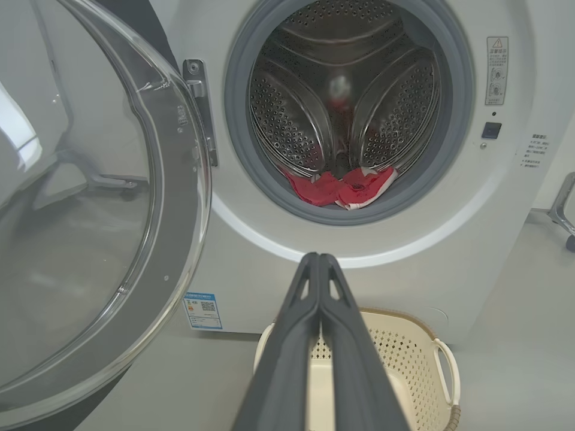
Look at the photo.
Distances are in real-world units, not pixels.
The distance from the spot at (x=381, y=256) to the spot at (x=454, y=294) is 0.15 m.
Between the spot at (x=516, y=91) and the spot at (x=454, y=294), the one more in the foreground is the spot at (x=516, y=91).
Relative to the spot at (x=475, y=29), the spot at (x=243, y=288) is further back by 0.22 m.
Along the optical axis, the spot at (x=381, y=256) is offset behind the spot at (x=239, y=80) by 0.10 m.
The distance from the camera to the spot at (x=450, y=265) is 0.43 m.
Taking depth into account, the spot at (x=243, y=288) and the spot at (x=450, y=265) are 0.33 m apart.
